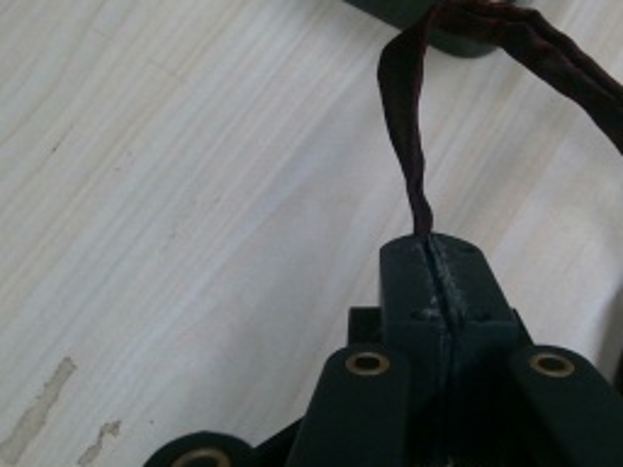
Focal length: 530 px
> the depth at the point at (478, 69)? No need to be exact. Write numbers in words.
Nineteen centimetres.
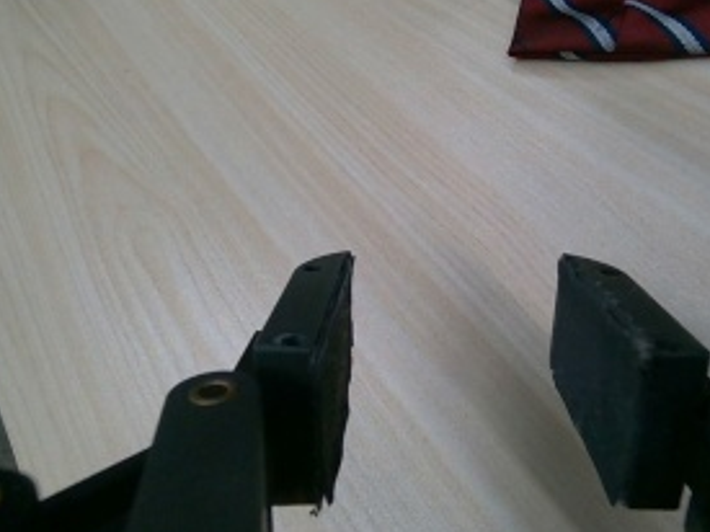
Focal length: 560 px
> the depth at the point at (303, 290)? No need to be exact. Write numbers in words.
Nine centimetres.
